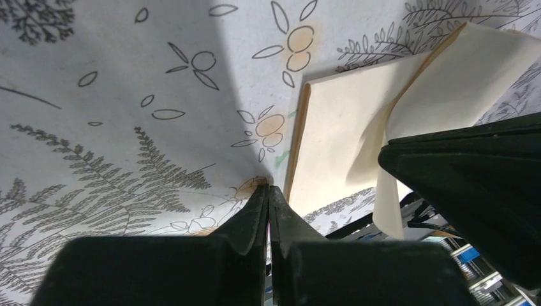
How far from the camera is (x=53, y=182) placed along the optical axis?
8.7cm

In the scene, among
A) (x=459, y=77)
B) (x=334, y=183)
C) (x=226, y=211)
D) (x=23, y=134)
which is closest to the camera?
(x=23, y=134)

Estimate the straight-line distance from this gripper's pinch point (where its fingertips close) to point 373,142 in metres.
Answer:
0.07

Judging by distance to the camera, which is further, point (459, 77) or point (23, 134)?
point (459, 77)

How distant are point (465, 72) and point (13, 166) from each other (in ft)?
0.55

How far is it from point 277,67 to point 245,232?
2.13 inches

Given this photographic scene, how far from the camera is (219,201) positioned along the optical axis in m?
0.14

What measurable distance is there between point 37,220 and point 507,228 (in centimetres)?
17.9

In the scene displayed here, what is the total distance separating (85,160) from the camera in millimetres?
86

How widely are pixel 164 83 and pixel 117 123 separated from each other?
0.063 ft

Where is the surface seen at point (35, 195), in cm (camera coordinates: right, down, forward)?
(-7.6, 1.3, 8.8)

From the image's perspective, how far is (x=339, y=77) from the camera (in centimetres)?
10.6

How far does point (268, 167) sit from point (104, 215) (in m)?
0.07

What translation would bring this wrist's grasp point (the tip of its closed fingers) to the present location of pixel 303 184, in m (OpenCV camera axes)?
(0.021, -0.002, 0.011)

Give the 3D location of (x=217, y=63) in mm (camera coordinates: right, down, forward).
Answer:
(-16, -27, 81)

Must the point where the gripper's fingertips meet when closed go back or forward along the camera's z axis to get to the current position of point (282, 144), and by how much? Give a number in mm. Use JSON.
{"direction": "back", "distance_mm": 23}

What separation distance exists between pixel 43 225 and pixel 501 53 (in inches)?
7.53

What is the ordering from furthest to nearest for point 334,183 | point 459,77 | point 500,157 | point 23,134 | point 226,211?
point 334,183, point 226,211, point 459,77, point 500,157, point 23,134

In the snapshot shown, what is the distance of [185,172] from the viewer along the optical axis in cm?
11.1

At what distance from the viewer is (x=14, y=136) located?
71 mm

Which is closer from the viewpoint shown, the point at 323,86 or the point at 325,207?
the point at 323,86

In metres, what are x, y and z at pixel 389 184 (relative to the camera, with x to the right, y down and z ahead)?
(0.067, 0.016, 0.155)

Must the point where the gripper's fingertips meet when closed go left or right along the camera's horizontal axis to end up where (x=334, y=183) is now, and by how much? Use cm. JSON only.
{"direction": "right", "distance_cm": 4.3}

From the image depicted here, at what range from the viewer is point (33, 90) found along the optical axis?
65 millimetres

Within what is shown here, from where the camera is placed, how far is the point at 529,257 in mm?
108

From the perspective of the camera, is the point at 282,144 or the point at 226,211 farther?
the point at 226,211

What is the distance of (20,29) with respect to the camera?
55 millimetres
